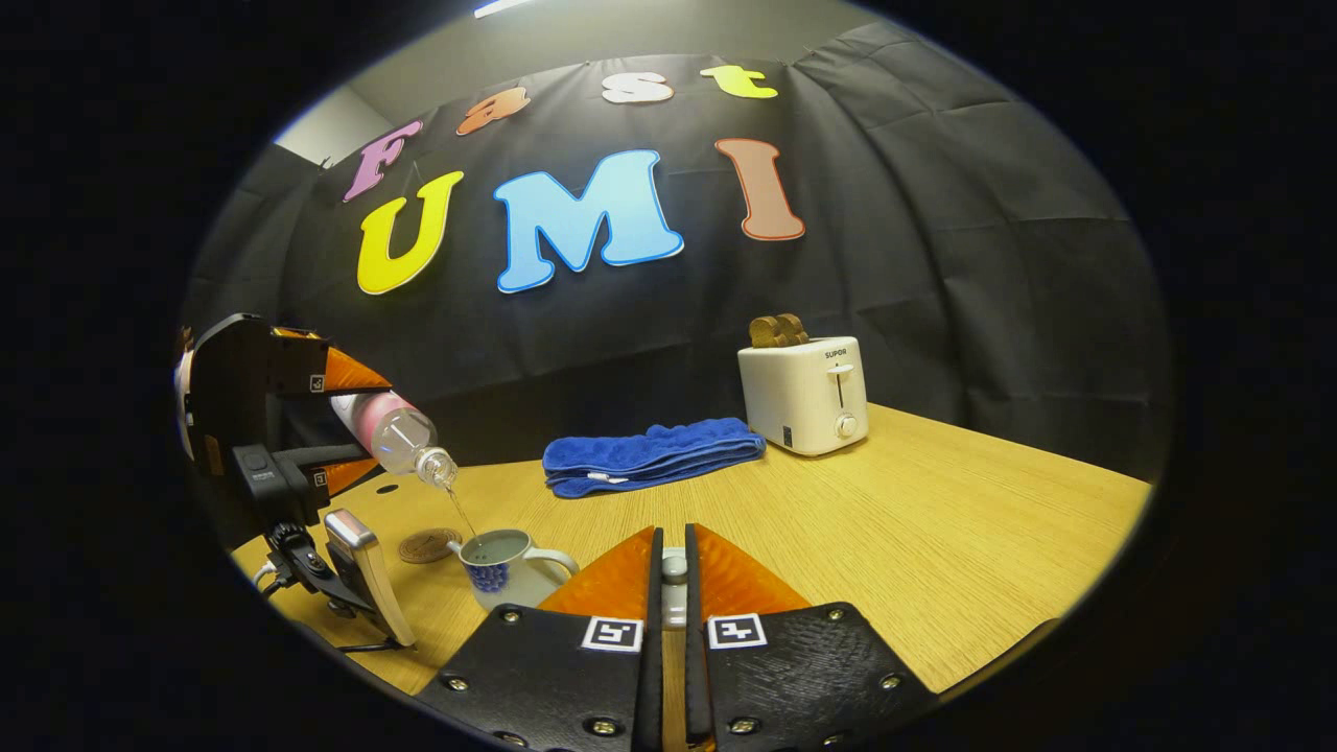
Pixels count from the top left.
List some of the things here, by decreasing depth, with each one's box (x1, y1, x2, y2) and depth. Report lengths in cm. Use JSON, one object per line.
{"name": "orange letter", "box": [716, 138, 805, 241], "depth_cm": 62.4}
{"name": "blue letter", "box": [494, 149, 684, 293], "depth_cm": 59.5}
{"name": "blue towel", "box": [542, 418, 766, 498], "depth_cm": 46.8}
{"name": "white toaster", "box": [737, 336, 868, 455], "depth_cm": 39.5}
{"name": "brown round coaster", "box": [398, 528, 462, 564], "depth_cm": 26.7}
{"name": "white blue mug", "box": [448, 530, 579, 611], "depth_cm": 15.9}

